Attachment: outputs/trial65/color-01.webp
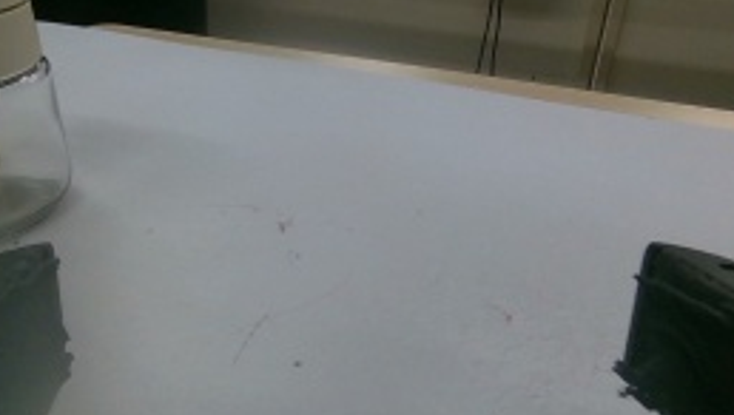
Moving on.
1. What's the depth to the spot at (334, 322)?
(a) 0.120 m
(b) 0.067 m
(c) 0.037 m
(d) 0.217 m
d
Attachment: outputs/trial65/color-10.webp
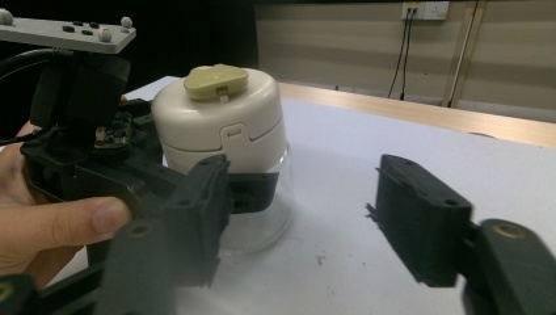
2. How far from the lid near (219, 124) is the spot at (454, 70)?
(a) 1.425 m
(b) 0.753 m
a
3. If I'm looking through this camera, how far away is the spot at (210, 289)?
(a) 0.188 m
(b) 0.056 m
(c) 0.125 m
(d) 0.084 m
a
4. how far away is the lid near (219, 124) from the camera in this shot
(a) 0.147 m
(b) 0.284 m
a
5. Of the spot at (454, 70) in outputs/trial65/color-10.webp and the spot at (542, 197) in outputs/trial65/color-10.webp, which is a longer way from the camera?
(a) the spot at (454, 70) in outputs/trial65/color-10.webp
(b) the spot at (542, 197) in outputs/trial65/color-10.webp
a
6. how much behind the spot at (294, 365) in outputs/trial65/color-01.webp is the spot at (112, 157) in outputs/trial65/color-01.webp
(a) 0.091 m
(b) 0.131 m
b
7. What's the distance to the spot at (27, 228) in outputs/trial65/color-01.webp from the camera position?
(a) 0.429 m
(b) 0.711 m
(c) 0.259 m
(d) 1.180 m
c
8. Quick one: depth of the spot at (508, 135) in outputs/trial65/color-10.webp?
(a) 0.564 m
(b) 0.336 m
b
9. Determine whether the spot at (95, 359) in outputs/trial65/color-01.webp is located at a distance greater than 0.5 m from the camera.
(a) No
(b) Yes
a
